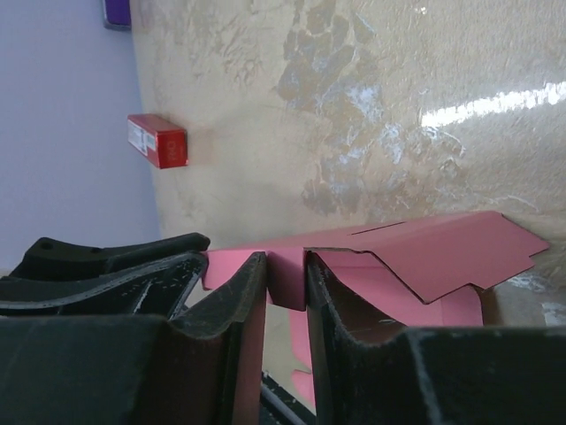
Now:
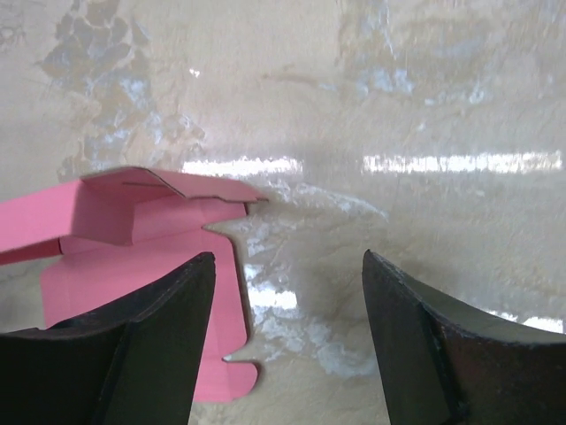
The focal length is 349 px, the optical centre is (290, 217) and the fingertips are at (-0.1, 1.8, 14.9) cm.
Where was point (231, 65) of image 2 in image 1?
[498, 36]
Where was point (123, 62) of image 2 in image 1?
[348, 68]
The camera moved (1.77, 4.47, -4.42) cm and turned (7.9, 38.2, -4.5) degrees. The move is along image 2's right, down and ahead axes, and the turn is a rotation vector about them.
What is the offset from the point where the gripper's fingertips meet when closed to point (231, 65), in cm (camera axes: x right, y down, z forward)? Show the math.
Match in image 1: (498, 36)
Lens distortion: small
Without the rotation = (498, 36) rotated by (-7.9, -38.2, 4.5) degrees = (250, 120)
Disparity in y = 120 - 65 = 55 px
Pixels from centre = 120 - 217 = -97 px
Depth = (focal length × move down - pixels from centre × move ahead) / disparity = (349 × 4.47 - (-97) × (-4.42)) / 55 = (1560.03 - 428.74) / 55 = 1131.29 / 55 = 20.6 cm
Right of the camera = (x - centre x) × depth / focal length = (231 - 290) × 20.6 / 349 = -3.5 cm
Down from the camera = (y - centre y) × depth / focal length = (65 - 217) × 20.6 / 349 = -9.0 cm
Offset = (right, down, depth) - fingertips = (-3.5, -9.0, 20.6) - (-0.1, 1.8, 14.9) = (-3.4, -10.8, 5.7) cm
Between the fingers? no
